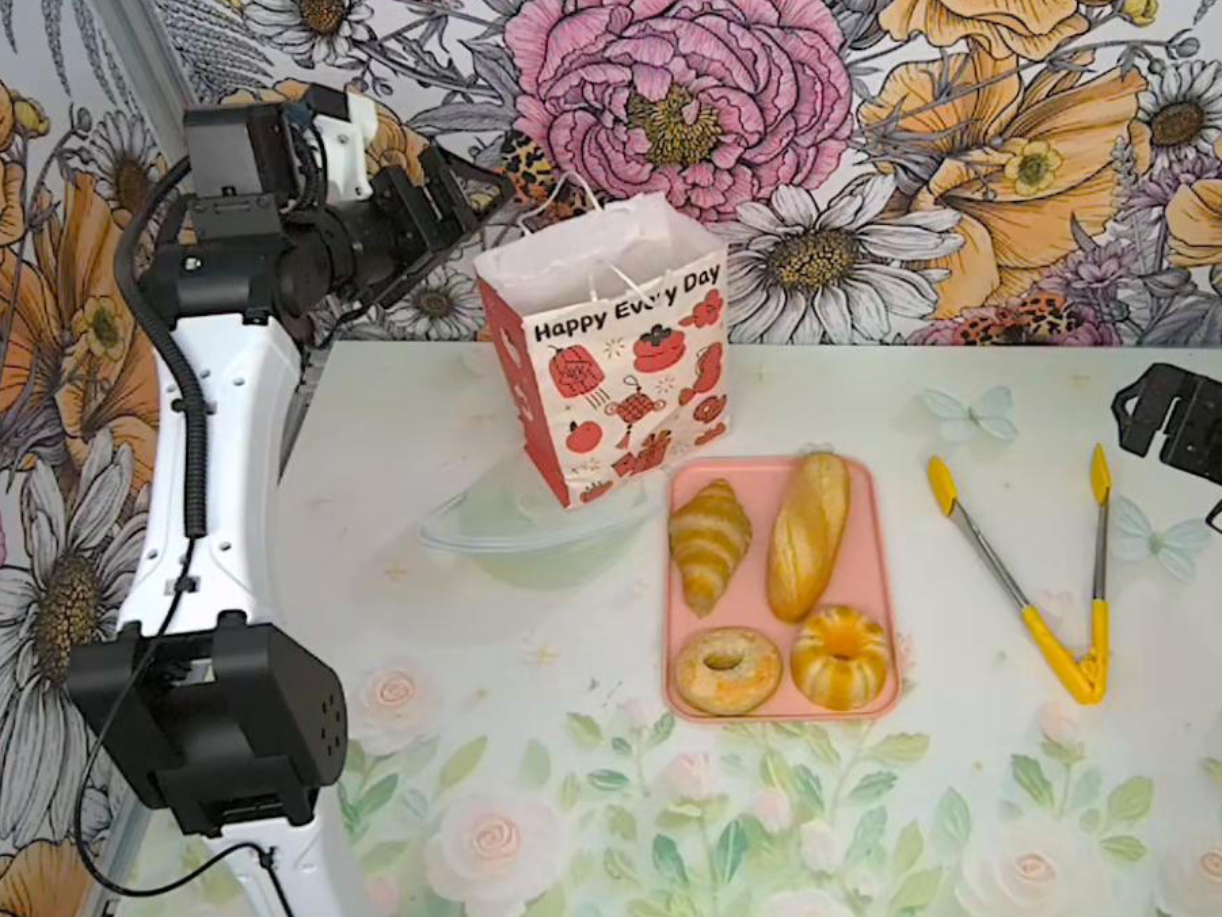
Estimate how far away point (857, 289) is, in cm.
121.6
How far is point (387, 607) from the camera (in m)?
1.031
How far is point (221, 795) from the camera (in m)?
0.525
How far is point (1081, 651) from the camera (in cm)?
96.6
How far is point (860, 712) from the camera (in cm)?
94.5
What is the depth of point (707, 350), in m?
1.027
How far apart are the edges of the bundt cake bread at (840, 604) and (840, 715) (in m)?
0.100
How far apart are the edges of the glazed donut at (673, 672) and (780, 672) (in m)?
0.097
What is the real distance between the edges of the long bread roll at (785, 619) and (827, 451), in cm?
19.0
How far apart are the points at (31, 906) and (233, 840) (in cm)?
43.1
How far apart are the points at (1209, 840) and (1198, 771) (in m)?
0.063
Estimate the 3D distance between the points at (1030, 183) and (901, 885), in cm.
71.1
